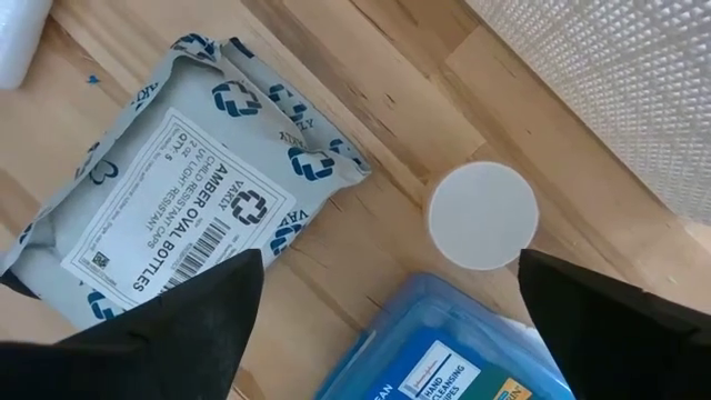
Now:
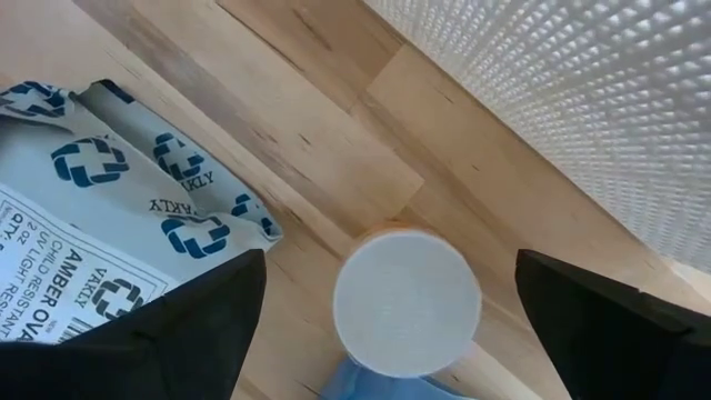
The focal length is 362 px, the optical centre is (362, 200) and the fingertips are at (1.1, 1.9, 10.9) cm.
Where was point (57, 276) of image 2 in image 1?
[208, 183]
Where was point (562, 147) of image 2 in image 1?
[607, 115]
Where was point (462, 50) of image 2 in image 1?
[536, 32]
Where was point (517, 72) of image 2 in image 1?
[581, 50]
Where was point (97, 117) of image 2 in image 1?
[234, 65]
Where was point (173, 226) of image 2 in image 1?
[296, 153]
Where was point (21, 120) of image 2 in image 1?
[194, 62]
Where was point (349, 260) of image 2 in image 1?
[438, 187]
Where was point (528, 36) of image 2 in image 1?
[598, 21]
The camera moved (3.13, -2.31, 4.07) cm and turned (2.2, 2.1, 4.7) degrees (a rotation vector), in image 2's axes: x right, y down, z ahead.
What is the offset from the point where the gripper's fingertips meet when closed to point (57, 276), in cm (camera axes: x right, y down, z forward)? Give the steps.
Same point in image 1: (208, 183)
Lens distortion: small
With the camera's turn undone = (208, 183) rotated by (-2.2, -2.1, -4.7) degrees = (192, 210)
Parallax in x = 192 − 57 = 135 px
Pixels from centre = 192 − 362 = -170 px
Depth = (focal length × move right − pixels from centre × move ahead) ÷ parallax = (362 × 3.13 − (-170) × 4.07) ÷ 135 = (1133.06 − (-691.9)) ÷ 135 = 1824.96 ÷ 135 = 13.5 cm
Right of the camera ≈ -11.6 cm
Down from the camera ≈ 2.9 cm
Offset = (right, down, depth) − fingertips = (-11.6, 2.9, 13.5) − (1.1, 1.9, 10.9) = (-12.7, 1.0, 2.6) cm
Is that point where the fingertips would close? no
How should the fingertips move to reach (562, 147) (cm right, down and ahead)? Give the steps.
Same point in image 1: (607, 115)
Lens distortion: small
With the camera's turn undone = (607, 115) rotated by (-2.2, -2.1, -4.7) degrees = (579, 113)
Parallax in y = 113 − 147 = -34 px
Pixels from centre = 113 − 200 = -87 px
Depth = (focal length × move down − pixels from centre × move ahead) ÷ parallax = (362 × (-2.31) − (-87) × 4.07) ÷ (-34) = (-836.22 − (-354.09)) ÷ (-34) = -482.13 ÷ (-34) = 14.2 cm
Right of the camera = (x − centre x) × depth ÷ focal length = (562 − 362) × 14.2 ÷ 362 = 7.8 cm
Down from the camera = (y − centre y) × depth ÷ focal length = (147 − 200) × 14.2 ÷ 362 = -2.1 cm
Offset = (right, down, depth) − fingertips = (7.8, -2.1, 14.2) − (1.1, 1.9, 10.9) = (6.7, -4.0, 3.3) cm
Is that point where the fingertips would close? no
